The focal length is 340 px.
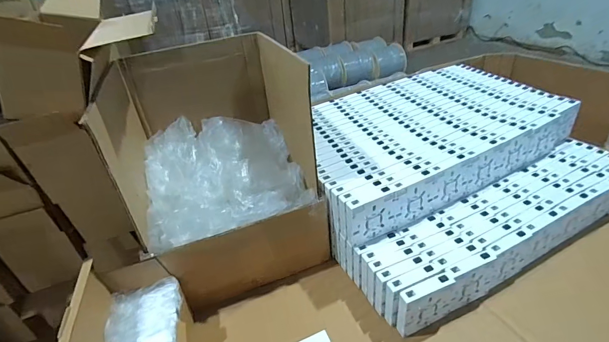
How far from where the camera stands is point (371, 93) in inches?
34.65

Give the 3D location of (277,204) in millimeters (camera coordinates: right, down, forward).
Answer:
(-45, 56, 571)

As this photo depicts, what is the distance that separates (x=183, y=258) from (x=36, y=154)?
0.246 meters

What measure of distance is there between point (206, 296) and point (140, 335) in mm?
121

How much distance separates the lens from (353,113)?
801 millimetres

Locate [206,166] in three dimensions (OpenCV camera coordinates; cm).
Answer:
(-18.4, -0.9, 63.9)

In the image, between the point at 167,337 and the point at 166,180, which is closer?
the point at 167,337

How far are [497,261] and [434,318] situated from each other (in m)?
0.141

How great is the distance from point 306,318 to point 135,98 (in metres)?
0.518

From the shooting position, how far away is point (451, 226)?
1.948 ft

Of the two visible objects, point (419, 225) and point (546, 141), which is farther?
point (546, 141)

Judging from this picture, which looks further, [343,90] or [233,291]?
[343,90]

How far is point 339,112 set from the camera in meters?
0.814

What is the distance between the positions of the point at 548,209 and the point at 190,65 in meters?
0.723

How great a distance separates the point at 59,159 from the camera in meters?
0.492

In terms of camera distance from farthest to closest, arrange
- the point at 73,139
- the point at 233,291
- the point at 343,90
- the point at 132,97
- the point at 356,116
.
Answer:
the point at 343,90, the point at 356,116, the point at 132,97, the point at 233,291, the point at 73,139

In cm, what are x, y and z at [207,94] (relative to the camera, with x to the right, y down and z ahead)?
(-20.7, -16.3, 73.1)

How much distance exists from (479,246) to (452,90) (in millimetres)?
445

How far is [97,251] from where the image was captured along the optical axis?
0.557 meters

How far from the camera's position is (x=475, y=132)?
678 millimetres

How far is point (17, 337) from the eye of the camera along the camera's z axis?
54.0 cm

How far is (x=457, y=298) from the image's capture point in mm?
533

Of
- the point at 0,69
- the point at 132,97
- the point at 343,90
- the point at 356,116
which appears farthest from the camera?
the point at 343,90
